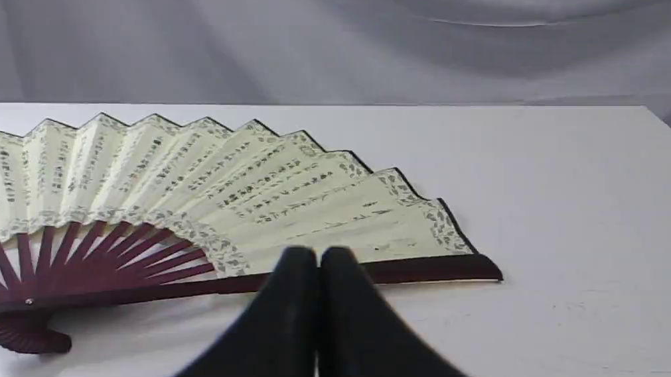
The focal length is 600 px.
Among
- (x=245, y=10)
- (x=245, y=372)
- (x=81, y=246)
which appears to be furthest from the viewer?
(x=245, y=10)

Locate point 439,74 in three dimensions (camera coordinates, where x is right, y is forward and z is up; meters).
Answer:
(0.206, 1.193, 0.227)

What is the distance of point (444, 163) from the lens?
580 millimetres

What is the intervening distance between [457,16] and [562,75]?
9.61 inches

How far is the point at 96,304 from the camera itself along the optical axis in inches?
15.20

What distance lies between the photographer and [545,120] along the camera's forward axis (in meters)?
0.661

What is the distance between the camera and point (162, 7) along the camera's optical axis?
3.776 ft

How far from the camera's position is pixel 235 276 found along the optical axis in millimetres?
420

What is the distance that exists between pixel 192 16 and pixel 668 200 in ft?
2.998

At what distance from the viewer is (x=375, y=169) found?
570 millimetres

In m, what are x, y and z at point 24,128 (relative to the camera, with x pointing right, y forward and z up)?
(-0.327, 0.626, 0.063)

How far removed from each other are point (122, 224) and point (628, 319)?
36.8 cm

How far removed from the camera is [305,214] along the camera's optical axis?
1.614 ft

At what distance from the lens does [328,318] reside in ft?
0.305

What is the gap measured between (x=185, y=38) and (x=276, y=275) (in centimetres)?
115.9

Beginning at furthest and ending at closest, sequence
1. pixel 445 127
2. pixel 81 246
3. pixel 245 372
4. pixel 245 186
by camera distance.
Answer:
pixel 445 127 → pixel 245 186 → pixel 81 246 → pixel 245 372

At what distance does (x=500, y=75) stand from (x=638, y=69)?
0.259m

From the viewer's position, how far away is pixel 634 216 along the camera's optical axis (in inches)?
19.97

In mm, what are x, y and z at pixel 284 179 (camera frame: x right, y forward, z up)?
(-45, 534, 8)

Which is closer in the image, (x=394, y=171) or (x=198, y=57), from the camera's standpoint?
(x=394, y=171)

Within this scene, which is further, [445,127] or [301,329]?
[445,127]

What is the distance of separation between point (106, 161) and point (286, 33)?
0.679 metres

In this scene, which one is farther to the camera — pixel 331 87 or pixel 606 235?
pixel 331 87
